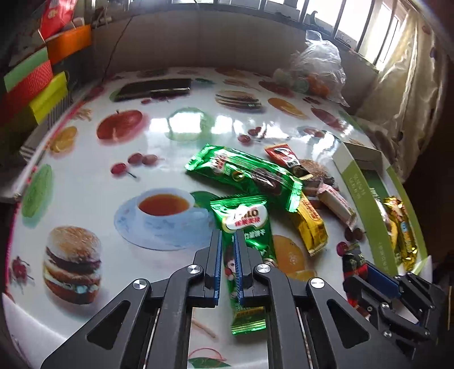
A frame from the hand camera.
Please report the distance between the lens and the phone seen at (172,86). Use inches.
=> 11.9
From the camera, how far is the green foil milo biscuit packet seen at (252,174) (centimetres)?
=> 18.1
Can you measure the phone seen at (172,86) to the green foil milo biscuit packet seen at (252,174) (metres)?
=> 0.272
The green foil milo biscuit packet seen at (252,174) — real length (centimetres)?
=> 12.8
